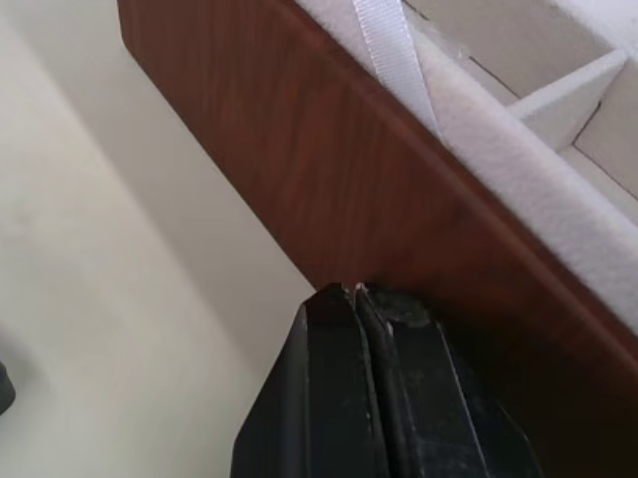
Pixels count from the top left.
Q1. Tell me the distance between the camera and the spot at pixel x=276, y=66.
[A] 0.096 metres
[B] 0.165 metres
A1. [A]

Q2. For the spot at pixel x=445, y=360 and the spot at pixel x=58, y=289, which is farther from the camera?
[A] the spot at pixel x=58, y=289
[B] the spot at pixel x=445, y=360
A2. [A]

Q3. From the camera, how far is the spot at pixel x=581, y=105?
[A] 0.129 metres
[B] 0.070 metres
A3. [A]

